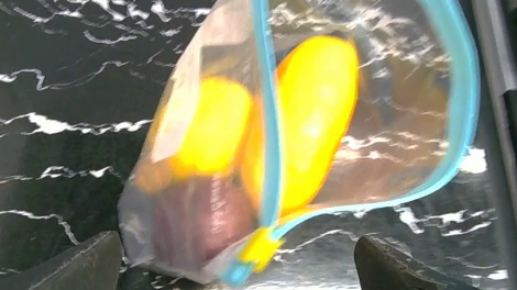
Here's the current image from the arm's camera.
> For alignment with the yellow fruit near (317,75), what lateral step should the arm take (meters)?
Looks like 0.044 metres right.
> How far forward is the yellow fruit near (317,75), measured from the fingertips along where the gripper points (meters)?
Something like 0.134 metres.
